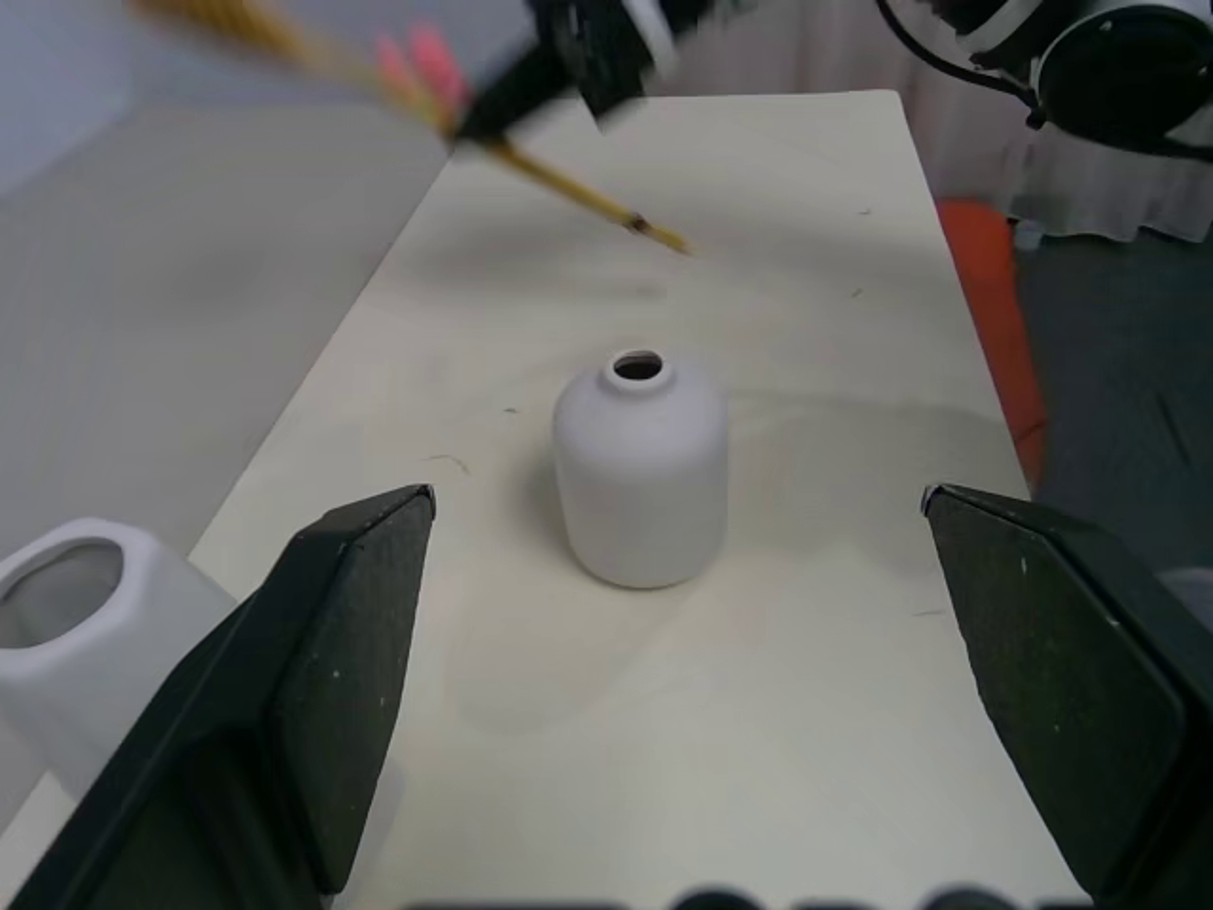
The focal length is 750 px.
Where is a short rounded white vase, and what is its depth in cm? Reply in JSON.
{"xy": [641, 469], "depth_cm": 25.6}
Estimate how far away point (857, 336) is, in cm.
40.8
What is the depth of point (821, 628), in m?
0.28
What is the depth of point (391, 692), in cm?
8.5
